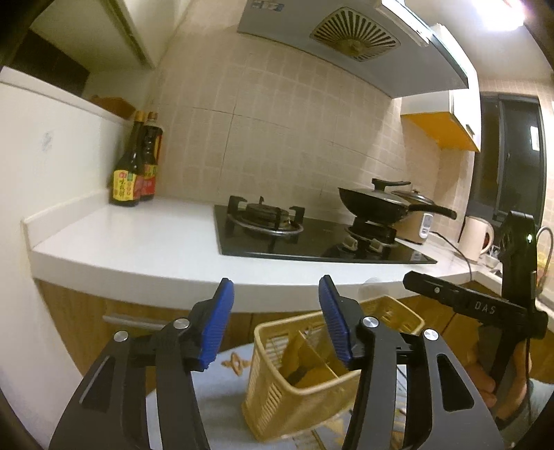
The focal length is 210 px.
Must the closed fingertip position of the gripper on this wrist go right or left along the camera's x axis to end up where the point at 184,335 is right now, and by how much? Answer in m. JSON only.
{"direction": "left", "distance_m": 0.036}

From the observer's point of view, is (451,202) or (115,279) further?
(451,202)

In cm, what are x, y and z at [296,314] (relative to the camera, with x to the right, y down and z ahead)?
(3.1, 13.6, 32.2)

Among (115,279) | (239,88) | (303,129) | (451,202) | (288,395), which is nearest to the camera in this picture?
(288,395)

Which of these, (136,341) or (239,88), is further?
(239,88)

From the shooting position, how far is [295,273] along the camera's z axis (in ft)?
1.117

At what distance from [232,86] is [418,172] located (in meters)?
1.168

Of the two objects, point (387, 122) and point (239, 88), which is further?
point (387, 122)

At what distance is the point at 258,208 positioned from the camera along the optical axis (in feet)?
1.893

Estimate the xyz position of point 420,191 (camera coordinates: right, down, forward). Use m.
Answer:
(0.945, -0.251, 1.159)

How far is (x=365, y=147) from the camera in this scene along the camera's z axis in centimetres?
93.5

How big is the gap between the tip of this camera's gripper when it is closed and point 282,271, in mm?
208

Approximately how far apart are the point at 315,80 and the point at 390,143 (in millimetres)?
529

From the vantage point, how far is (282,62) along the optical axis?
2.282ft

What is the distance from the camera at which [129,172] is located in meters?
0.448

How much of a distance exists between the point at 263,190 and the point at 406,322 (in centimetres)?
72.7

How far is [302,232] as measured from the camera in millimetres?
587

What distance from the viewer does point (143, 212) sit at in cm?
47.3

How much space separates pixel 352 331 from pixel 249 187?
2.592 ft

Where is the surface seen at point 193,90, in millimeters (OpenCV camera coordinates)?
(-318, -526, 636)

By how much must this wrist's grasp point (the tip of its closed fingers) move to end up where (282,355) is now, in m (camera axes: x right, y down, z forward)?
(0.005, 0.089, 0.054)

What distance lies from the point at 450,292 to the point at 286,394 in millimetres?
144

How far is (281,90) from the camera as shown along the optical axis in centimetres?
73.8

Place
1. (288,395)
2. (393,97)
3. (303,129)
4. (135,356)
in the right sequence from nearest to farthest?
(135,356)
(288,395)
(303,129)
(393,97)

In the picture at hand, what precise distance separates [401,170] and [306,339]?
120.3 centimetres

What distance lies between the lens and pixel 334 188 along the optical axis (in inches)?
37.31

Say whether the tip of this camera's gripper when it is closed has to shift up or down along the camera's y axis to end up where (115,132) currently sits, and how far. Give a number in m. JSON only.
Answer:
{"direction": "up", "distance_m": 0.312}
